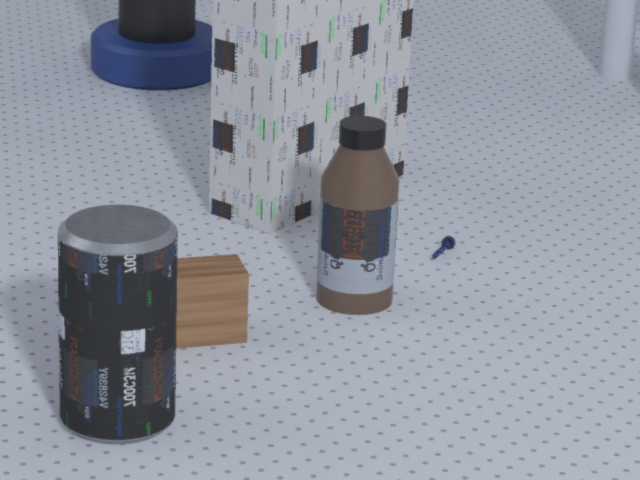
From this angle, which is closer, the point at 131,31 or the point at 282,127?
the point at 282,127

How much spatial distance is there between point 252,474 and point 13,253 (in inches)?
13.49

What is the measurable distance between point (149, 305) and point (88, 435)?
8.6 centimetres

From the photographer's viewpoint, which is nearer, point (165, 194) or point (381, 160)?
point (381, 160)

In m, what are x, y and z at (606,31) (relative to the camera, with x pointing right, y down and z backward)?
(0.250, -0.182, -1.798)

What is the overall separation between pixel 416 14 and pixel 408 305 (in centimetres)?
68.3

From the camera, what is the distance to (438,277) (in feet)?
4.56

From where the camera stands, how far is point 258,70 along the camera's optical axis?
1.41 meters

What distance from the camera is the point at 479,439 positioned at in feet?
3.86

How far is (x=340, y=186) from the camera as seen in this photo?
129.9 cm

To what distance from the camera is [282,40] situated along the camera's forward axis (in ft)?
4.59

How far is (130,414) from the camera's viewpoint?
1144 mm

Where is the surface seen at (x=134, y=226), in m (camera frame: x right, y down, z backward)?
(-0.102, -0.007, -1.132)

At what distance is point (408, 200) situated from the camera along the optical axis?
1520mm

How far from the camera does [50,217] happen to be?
1.46 m

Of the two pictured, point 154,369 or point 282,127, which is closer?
point 154,369

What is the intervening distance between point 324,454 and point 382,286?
20.0 centimetres
